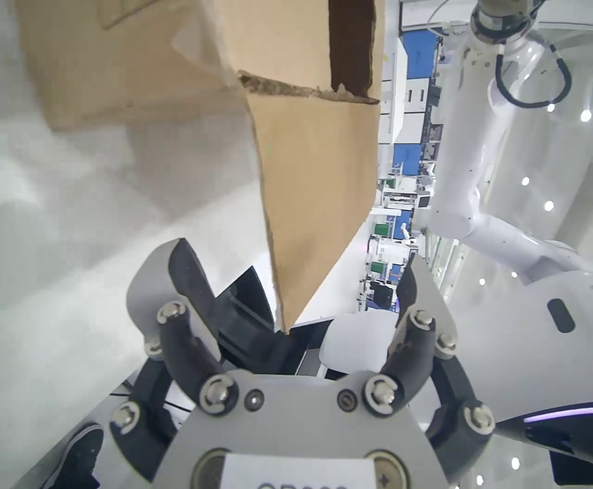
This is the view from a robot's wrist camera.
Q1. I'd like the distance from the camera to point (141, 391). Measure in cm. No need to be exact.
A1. I'd estimate 7 cm.

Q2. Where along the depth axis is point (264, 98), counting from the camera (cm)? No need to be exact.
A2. About 8 cm.

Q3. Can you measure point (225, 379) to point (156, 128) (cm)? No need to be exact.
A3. About 23 cm apart.

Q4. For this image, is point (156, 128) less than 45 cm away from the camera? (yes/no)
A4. Yes.

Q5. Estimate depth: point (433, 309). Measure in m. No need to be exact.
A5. Its depth is about 0.09 m.

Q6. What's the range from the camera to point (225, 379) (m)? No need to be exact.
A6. 0.06 m.

